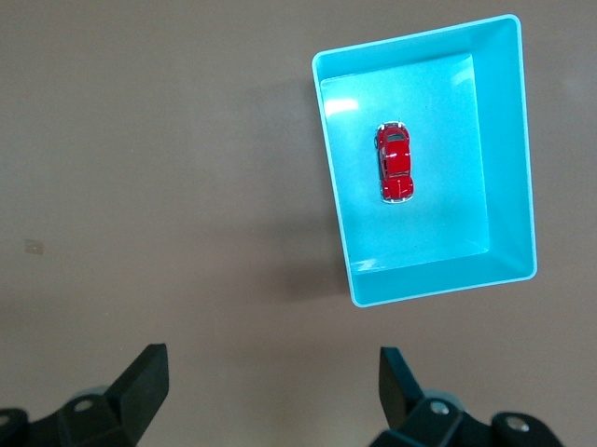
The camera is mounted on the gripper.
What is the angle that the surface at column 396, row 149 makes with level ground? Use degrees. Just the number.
7
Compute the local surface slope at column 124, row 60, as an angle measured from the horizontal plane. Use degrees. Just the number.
0
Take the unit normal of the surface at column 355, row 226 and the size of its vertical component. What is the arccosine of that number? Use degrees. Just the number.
0
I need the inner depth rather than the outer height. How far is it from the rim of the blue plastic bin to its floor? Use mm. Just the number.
92
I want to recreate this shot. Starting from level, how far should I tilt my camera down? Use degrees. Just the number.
80
